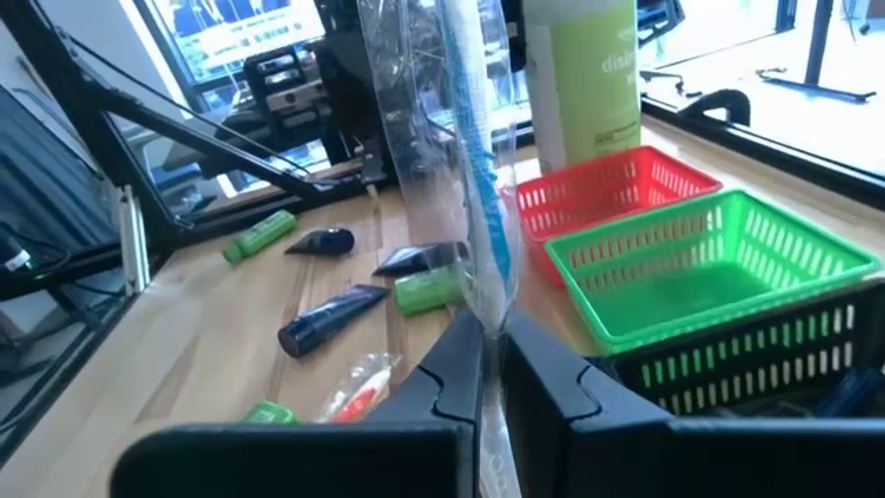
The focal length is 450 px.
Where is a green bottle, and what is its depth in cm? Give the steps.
Pixel: (278, 226)
Edge pixels: (225, 258), (293, 215)
Span in pixels = sqrt((293 - 225)**2 + (258 - 215)**2) = 80 px
Real span ~ 9.8 cm
Distance = focal length * real span / span in pixels = 450 * 9.8 / 80 = 55.1 cm
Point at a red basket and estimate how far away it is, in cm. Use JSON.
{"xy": [638, 180], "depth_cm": 43.0}
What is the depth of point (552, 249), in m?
0.316
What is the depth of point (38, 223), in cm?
218.6
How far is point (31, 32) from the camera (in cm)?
49.1
